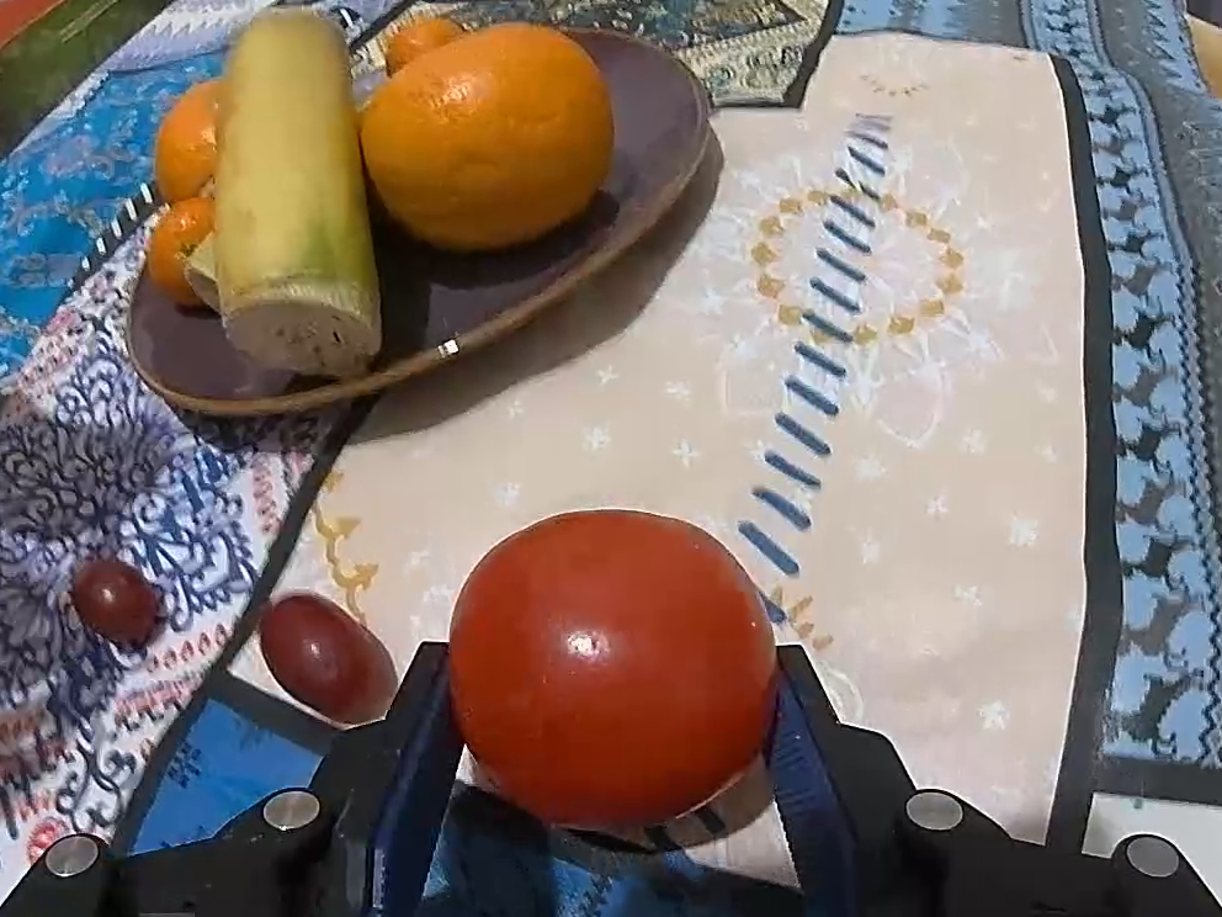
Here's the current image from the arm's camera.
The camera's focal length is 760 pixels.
Operator: If the image is turned a quarter turn counterclockwise, does the red tomato at pixel 610,641 end up higher or lower than the small orange at pixel 185,223? Answer in JSON.
Robot: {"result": "higher"}
Operator: If the small orange at pixel 185,223 and the red tomato at pixel 610,641 exchange spots in this image, where does the red tomato at pixel 610,641 sit relative to the small orange at pixel 185,223, left or right? Answer in JSON.
Robot: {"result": "left"}
